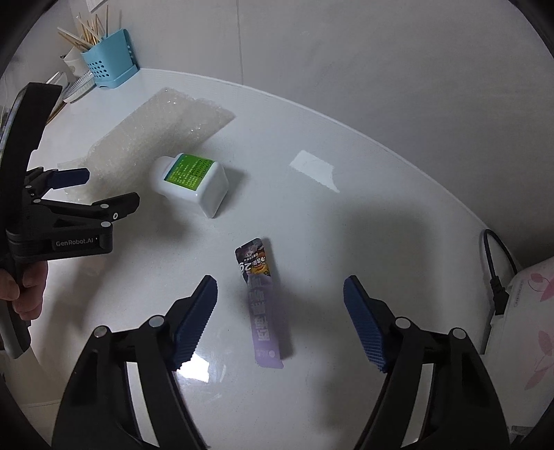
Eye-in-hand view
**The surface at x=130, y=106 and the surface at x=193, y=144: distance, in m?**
0.197 m

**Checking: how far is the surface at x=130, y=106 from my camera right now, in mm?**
255 mm

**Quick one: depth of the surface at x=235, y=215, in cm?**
18.8 cm

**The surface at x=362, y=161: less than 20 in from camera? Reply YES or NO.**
YES

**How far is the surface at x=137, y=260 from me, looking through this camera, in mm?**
168 mm

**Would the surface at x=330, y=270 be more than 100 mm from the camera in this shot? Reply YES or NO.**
YES

